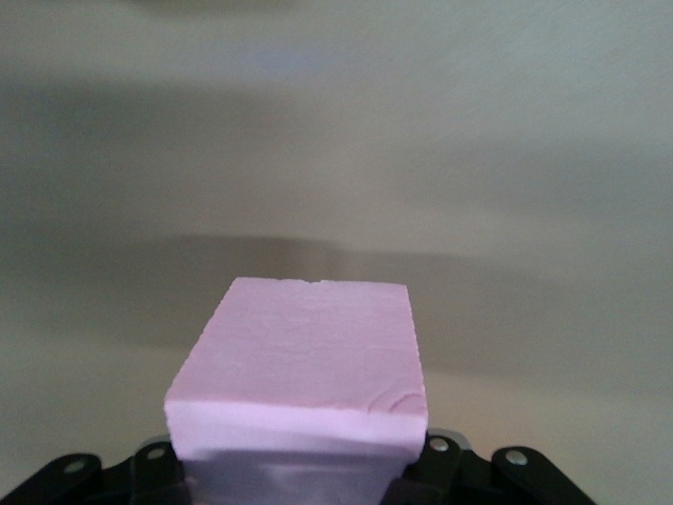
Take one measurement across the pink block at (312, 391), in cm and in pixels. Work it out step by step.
True size ≈ 6.3 cm
Opposite edges: (168, 391), (424, 391)
Apparent size = 424 − 168 = 256 px
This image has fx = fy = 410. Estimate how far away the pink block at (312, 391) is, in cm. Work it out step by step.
Distance from the camera = focal length × true size ÷ apparent size = 410 × 6.3 ÷ 256 = 10.1 cm
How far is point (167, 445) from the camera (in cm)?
11.2
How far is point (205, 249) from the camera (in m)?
0.206
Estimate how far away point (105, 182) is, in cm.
19.2
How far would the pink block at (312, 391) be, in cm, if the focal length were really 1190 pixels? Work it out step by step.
Distance from the camera = focal length × true size ÷ apparent size = 1190 × 6.3 ÷ 256 = 29.3 cm
